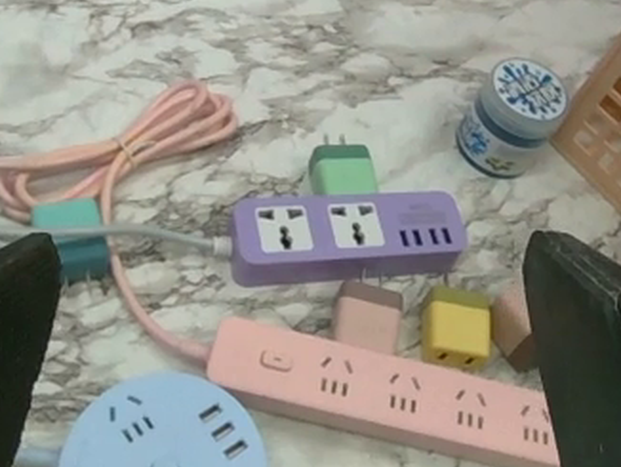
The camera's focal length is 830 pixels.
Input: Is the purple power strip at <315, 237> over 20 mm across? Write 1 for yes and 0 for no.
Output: 1
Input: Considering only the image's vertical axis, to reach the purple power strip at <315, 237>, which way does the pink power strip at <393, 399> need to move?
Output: up
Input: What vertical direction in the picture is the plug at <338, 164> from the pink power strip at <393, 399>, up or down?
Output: up
